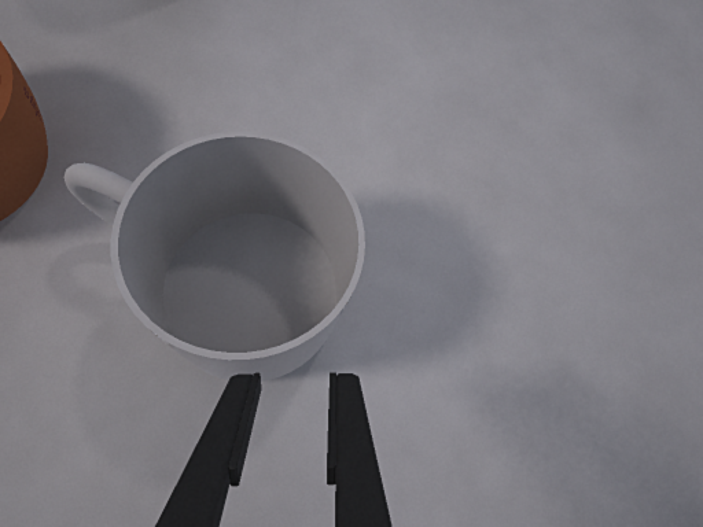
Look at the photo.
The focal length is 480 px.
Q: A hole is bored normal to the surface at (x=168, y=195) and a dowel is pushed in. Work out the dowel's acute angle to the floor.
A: 0 deg
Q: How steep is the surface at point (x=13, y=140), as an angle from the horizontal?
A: 88 deg
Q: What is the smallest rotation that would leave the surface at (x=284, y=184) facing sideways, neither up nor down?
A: 1 deg
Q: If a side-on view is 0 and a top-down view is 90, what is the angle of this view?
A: 68 deg
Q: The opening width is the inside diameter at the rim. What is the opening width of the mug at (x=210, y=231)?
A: 3.4 in
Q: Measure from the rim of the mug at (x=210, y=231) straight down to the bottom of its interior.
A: 2.6 in
